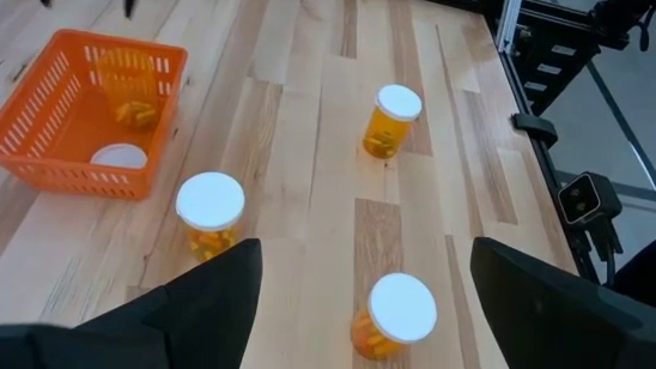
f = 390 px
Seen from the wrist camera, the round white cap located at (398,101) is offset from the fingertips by 4.9 cm to the right.
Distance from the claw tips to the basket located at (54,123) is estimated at 34.9 cm.
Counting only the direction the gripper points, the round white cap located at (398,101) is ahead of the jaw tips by 28.6 cm.
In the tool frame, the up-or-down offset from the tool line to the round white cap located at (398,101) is 0.6 cm up.
